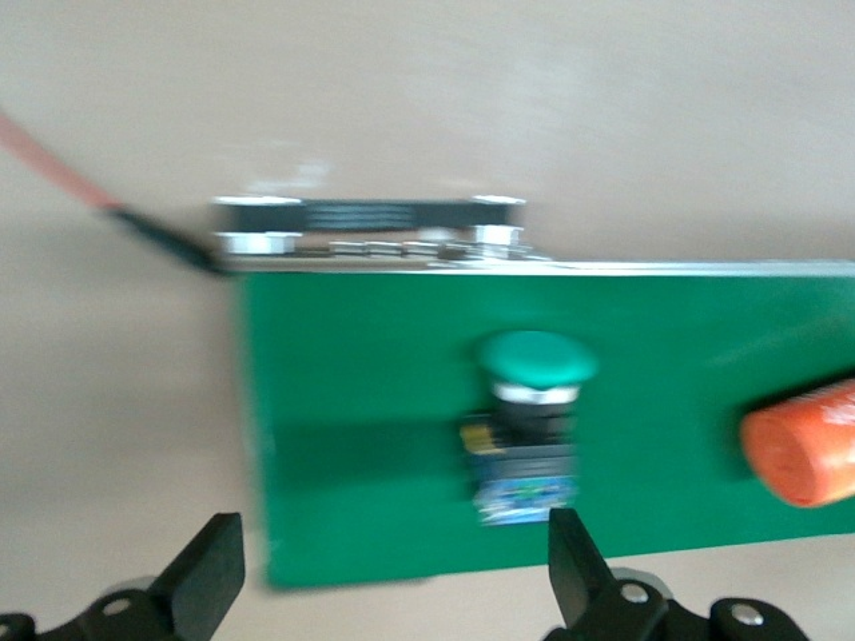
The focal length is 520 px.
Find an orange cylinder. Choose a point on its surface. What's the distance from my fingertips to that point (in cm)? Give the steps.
Where the fingertips would meet: pixel (399, 522), depth ~ 16.4 cm
Orange cylinder: pixel (799, 440), depth ~ 22.2 cm
Ahead = object depth - fingertip depth = 22.2 - 16.4 = 5.8 cm
Right of the fingertips ~ 16.9 cm
Down from the fingertips ~ -1.3 cm
Distance = sqrt(ahead**2 + right**2 + down**2) = sqrt(5.8**2 + 16.9**2 + (-1.3)**2) = 17.9 cm
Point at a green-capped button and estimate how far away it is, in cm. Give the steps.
Location: (532, 359)
Opposite edges: (481, 360), (596, 360)
Span in pixels = 596 - 481 = 115 px
True span ~ 5.1 cm
Depth = focal length * true span / span in pixels = 520 * 5.1 / 115 = 23.1 cm
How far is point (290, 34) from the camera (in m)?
0.23
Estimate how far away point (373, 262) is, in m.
0.20
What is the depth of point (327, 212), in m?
0.20
